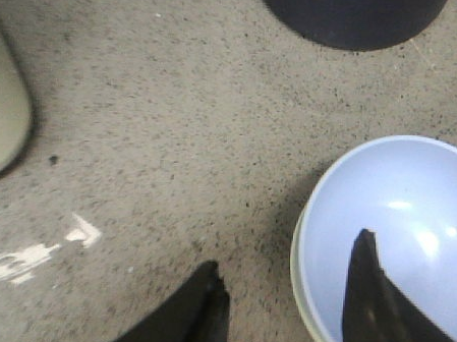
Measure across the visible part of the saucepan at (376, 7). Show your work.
True size ~ 12.7 cm
Edges: (268, 7), (443, 7)
Size in the image = 443 - 268 = 175 px
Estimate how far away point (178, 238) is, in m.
0.316
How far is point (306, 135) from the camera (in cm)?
34.9
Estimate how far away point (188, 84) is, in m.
0.354
